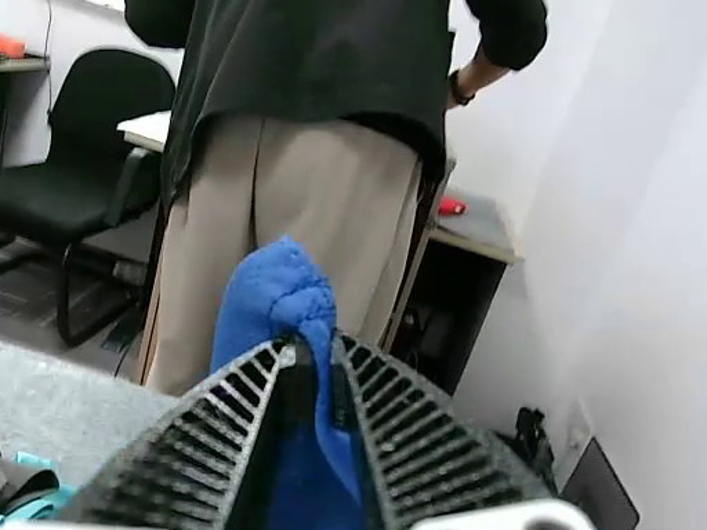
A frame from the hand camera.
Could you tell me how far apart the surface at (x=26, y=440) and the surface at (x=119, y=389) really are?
~0.116 meters
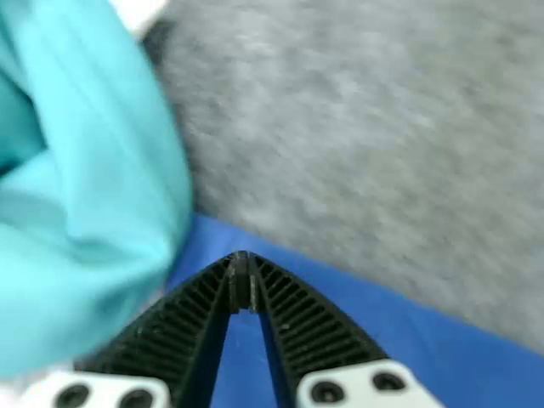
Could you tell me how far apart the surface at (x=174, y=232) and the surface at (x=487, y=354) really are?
~0.150 meters
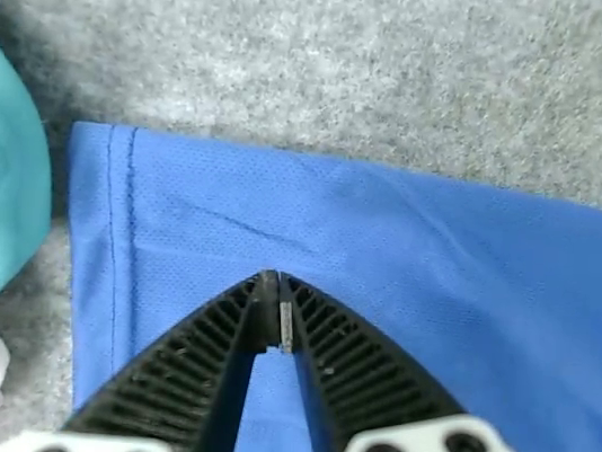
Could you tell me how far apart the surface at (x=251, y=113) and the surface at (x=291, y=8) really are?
~0.031 meters
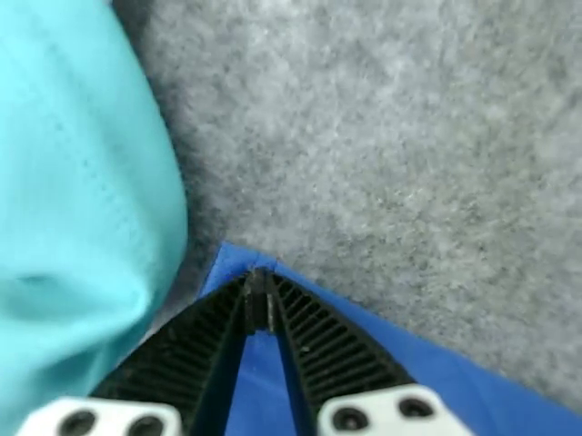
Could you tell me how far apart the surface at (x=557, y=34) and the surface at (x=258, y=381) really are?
~0.133 meters
